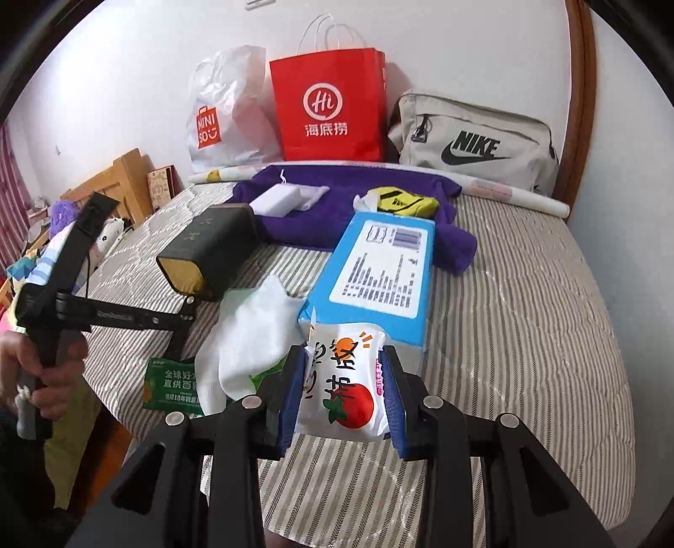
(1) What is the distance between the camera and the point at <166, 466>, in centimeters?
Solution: ~4.4 centimeters
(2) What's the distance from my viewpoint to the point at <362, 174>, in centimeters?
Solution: ~44.0 centimeters
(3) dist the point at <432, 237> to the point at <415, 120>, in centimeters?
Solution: ~34.6 centimeters
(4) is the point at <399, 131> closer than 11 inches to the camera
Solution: no
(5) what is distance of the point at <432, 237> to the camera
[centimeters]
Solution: ~23.9 centimeters
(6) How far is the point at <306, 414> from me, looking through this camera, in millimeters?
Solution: ~109 millimeters
